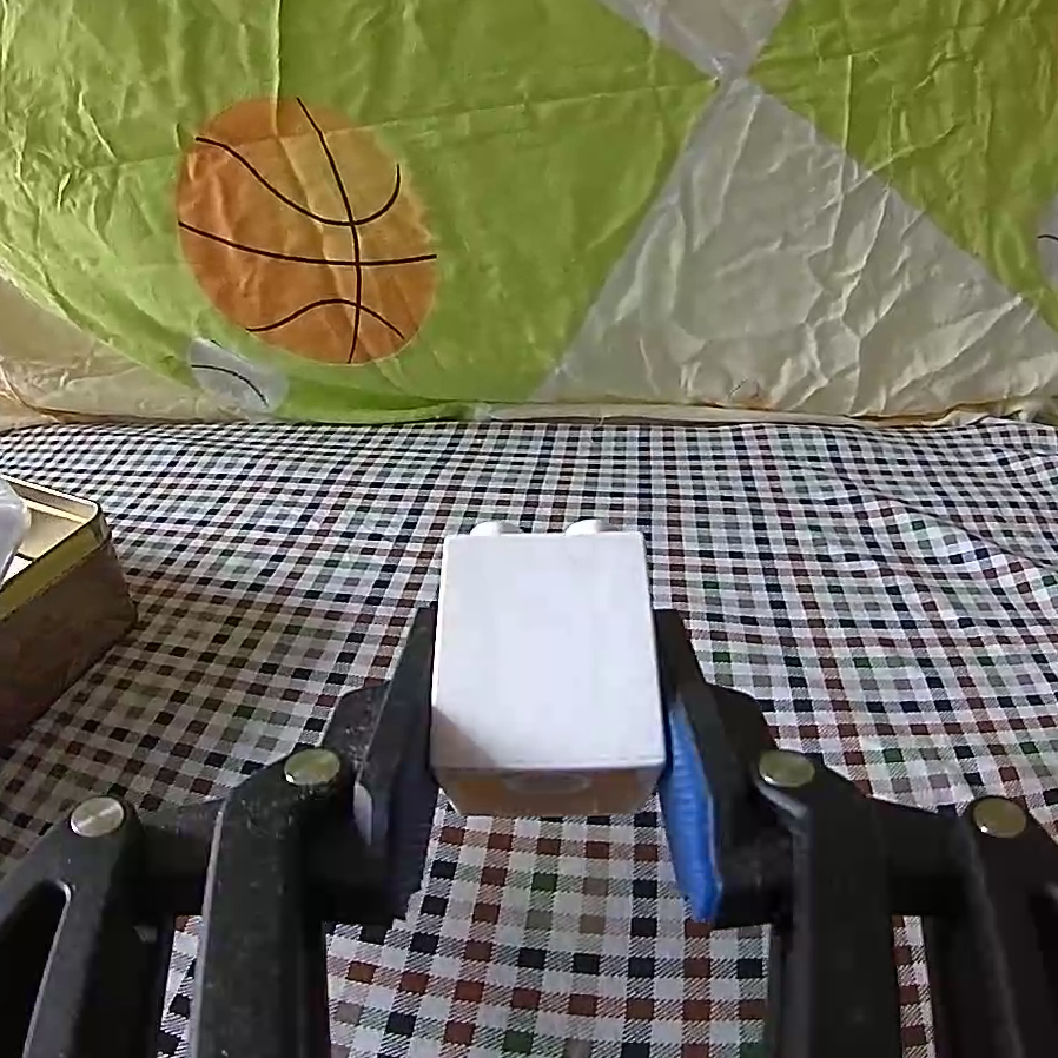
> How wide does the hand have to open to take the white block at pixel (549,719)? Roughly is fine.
3 centimeters.
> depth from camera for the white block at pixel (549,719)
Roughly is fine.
9 centimeters.
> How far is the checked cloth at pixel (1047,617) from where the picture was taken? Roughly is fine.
26 centimeters.
